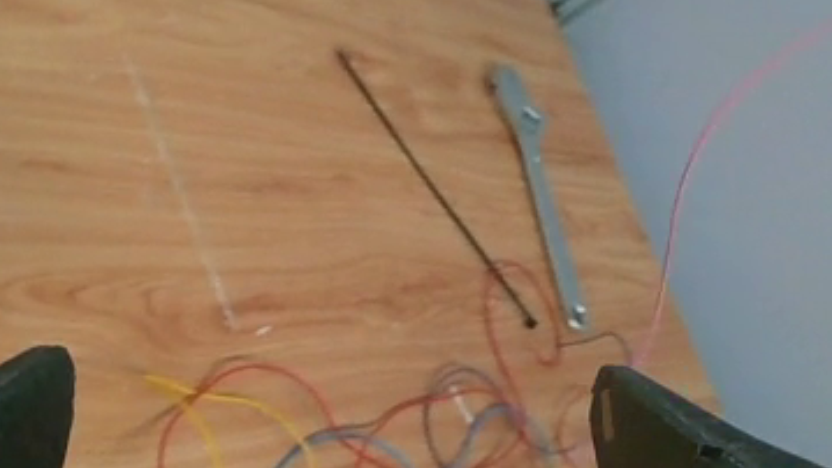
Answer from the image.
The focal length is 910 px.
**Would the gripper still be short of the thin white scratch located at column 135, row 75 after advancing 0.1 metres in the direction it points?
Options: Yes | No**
Yes

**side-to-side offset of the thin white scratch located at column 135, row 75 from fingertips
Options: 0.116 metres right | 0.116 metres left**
0.116 metres left

